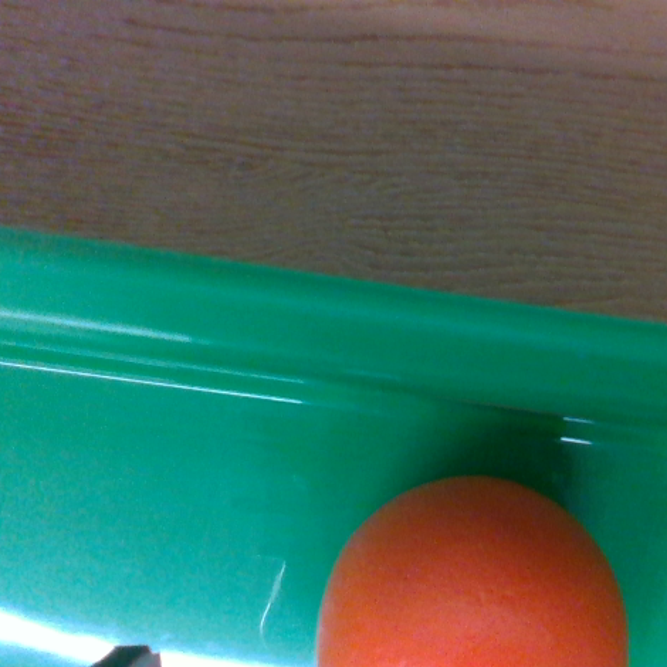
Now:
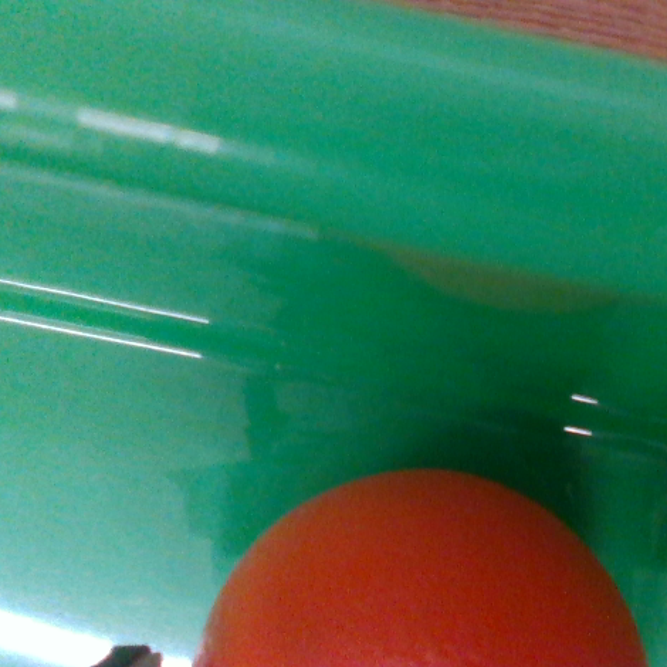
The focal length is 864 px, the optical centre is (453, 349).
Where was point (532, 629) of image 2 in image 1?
[544, 574]
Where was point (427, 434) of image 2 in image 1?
[460, 448]
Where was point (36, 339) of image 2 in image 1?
[177, 399]
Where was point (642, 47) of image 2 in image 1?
[596, 159]
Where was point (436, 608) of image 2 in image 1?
[482, 564]
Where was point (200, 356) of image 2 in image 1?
[294, 403]
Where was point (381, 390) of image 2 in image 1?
[424, 418]
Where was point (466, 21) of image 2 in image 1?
[469, 150]
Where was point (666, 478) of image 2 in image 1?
[633, 468]
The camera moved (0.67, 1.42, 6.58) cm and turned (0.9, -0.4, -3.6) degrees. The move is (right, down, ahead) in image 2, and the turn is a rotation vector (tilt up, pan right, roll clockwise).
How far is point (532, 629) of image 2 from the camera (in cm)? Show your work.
In image 1: (544, 574)
Lens distortion: small
Without the rotation = (544, 574) rotated by (-0.9, 0.4, 3.6) degrees = (536, 594)
Parallax in y = 594 − 629 = -35 px
Pixels from centre = 594 − 349 = 245 px
Depth = (focal length × move down − pixels from centre × move ahead) ÷ parallax = (864 × 1.42 − 245 × 6.58) ÷ (-35) = (1226.88 − 1612.1) ÷ (-35) = -385.22 ÷ (-35) = 11.0 cm
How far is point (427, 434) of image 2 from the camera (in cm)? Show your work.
In image 1: (460, 448)
Lens distortion: small
Without the rotation = (460, 448) rotated by (-0.9, 0.4, 3.6) degrees = (459, 462)
Parallax in x = 459 − 427 = 32 px
Pixels from centre = 459 − 453 = 6 px
Depth = (focal length × move right − pixels from centre × move ahead) ÷ parallax = (864 × 0.67 − 6 × 6.58) ÷ 32 = (578.88 − 39.48) ÷ 32 = 539.4 ÷ 32 = 16.9 cm
